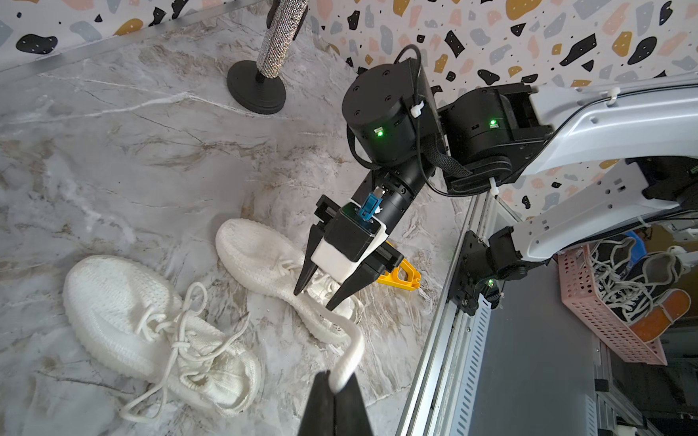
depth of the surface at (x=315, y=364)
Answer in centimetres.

37.9

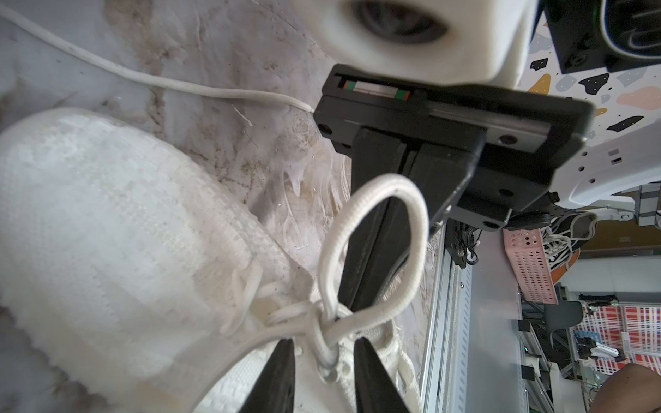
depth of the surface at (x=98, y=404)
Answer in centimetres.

9.2

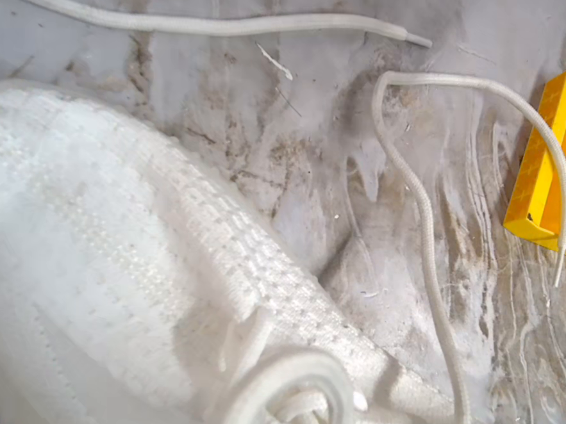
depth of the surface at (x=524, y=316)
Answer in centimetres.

20.6

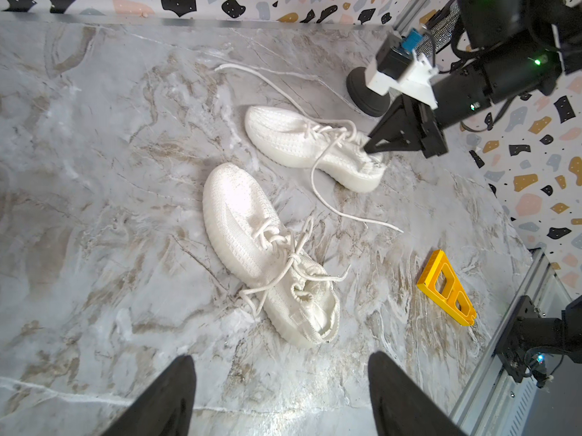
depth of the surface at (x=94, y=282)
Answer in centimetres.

23.3

